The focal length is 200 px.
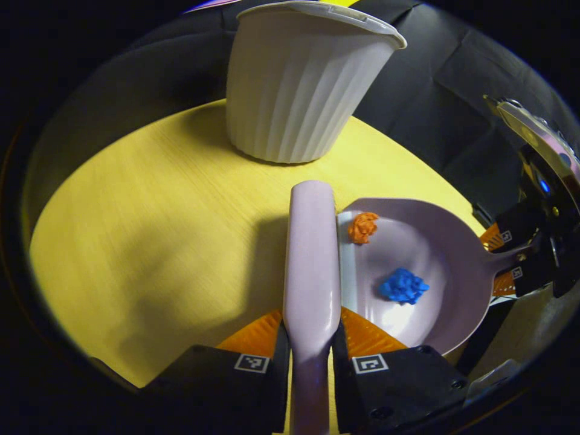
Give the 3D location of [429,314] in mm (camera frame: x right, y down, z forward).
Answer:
(147, 119, 142)

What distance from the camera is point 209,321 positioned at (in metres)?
0.132

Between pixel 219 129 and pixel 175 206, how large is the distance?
15.7 centimetres

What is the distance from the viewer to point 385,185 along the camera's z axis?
0.829 feet

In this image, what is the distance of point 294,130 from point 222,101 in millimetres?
236

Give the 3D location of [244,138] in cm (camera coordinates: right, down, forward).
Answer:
(-5.5, -10.6, 20.9)

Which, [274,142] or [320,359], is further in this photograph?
[274,142]

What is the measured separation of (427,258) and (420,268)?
0.016m

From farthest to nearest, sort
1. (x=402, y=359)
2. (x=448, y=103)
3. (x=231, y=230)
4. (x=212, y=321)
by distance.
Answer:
(x=448, y=103)
(x=231, y=230)
(x=212, y=321)
(x=402, y=359)

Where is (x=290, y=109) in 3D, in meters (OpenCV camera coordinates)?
(-0.002, -0.120, 0.163)

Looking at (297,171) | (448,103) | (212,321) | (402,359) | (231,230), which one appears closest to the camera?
(402,359)

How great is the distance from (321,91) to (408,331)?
0.281 metres

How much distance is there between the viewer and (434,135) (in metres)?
0.446

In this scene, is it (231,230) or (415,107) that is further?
(415,107)

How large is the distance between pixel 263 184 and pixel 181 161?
0.116 m

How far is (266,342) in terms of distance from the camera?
8.8 cm

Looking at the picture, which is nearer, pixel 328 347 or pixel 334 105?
pixel 328 347

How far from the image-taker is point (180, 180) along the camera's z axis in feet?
0.641

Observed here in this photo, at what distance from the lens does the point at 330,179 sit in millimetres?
236

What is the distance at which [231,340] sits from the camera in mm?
87

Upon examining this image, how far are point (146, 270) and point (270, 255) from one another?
0.126m

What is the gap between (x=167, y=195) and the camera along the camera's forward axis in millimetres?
182

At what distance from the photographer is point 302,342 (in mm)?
93
